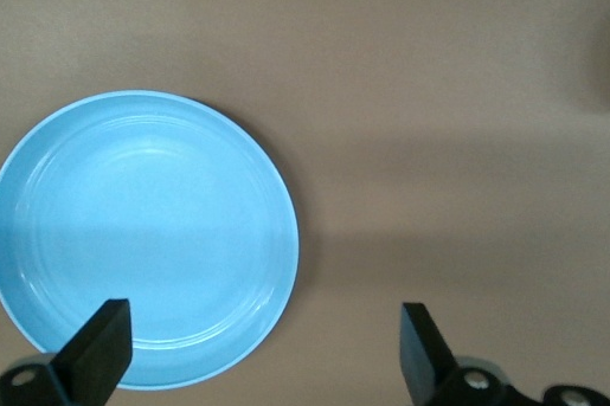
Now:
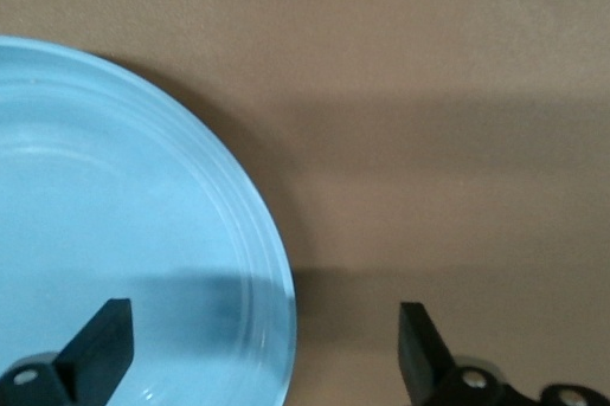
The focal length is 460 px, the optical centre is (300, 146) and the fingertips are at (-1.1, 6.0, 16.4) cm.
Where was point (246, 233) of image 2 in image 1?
[273, 207]
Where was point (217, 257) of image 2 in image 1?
[255, 220]
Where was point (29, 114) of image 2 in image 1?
[150, 131]
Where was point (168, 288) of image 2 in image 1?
[223, 235]
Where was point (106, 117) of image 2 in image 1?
[196, 135]
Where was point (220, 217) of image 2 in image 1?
[259, 196]
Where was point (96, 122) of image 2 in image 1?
[190, 137]
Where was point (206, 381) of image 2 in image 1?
[242, 291]
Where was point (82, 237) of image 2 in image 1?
[175, 203]
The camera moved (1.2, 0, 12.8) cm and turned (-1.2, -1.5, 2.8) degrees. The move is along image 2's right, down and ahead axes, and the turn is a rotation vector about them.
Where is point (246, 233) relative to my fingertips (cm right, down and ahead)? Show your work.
In image 1: (273, 207)
Lens distortion: small
Without the rotation = (273, 207) rotated by (1.2, 1.5, -2.8) degrees = (288, 198)
Shift in x = 288 - 246 = 42 px
Pixels from centre = 288 - 300 = -12 px
Depth = (focal length * move right - pixels from centre * move ahead) / shift = (460 * 1.2 - (-12) * 12.8) / 42 = (552 - (-153.6)) / 42 = 705.6 / 42 = 16.8 cm
Right of the camera = (x - centre x) * depth / focal length = (246 - 300) * 16.8 / 460 = -2.0 cm
Down from the camera = (y - centre y) * depth / focal length = (233 - 146) * 16.8 / 460 = 3.2 cm
Offset = (right, down, depth) - fingertips = (-2.0, 3.2, 16.8) - (-1.1, 6.0, 16.4) = (-0.9, -2.8, 0.4) cm
Would the fingertips close on that exact spot? no
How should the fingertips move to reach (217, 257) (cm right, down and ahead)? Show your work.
In image 1: (255, 220)
Lens distortion: small
Without the rotation = (255, 220) rotated by (1.2, 1.5, -2.8) degrees = (271, 212)
Shift in x = 271 - 217 = 54 px
Pixels from centre = 271 - 300 = -29 px
Depth = (focal length * move right - pixels from centre * move ahead) / shift = (460 * 1.2 - (-29) * 12.8) / 54 = (552 - (-371.2)) / 54 = 923.2 / 54 = 17.1 cm
Right of the camera = (x - centre x) * depth / focal length = (217 - 300) * 17.1 / 460 = -3.1 cm
Down from the camera = (y - centre y) * depth / focal length = (257 - 146) * 17.1 / 460 = 4.1 cm
Offset = (right, down, depth) - fingertips = (-3.1, 4.1, 17.1) - (-1.1, 6.0, 16.4) = (-2.0, -1.9, 0.7) cm
Would the fingertips close on that exact spot? maybe
